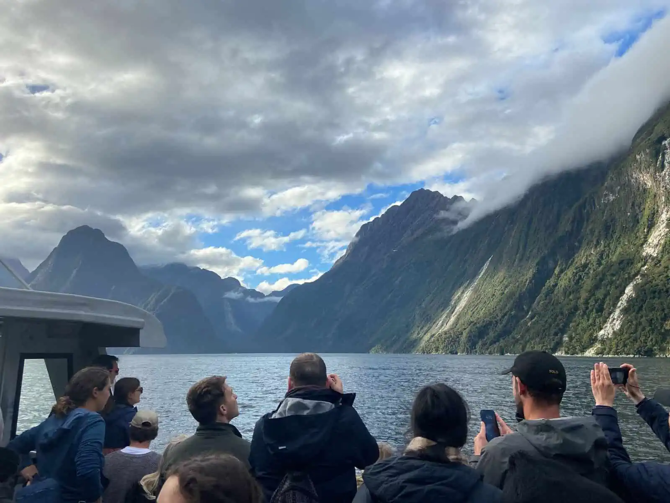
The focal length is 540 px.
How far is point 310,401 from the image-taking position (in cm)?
411

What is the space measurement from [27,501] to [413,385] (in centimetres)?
7828

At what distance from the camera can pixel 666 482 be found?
3264 mm

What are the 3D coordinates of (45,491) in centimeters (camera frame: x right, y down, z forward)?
(-250, 207, 466)

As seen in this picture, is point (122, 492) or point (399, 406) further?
point (399, 406)

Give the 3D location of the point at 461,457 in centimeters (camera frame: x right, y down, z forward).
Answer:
(76, 124, 323)

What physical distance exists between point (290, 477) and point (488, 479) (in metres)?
1.50

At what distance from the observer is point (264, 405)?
52562mm

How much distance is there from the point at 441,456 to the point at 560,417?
81 cm

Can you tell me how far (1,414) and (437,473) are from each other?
15.6 ft

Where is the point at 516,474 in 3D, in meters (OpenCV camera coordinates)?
(0.86, 1.06, 2.56)

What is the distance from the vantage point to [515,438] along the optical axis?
131 inches

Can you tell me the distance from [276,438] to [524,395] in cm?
180

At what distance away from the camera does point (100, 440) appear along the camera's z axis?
15.4 ft

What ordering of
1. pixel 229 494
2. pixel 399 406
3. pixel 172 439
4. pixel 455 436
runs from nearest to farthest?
pixel 229 494, pixel 455 436, pixel 172 439, pixel 399 406

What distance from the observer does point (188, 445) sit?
4.34m

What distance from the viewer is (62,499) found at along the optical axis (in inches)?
185

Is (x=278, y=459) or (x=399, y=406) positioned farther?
(x=399, y=406)

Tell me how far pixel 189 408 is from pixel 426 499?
2.40 meters

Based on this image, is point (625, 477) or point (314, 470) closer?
point (625, 477)

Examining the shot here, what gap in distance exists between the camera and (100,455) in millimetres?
4664

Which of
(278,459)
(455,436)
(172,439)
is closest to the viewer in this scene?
(455,436)

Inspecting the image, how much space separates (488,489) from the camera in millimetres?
3051
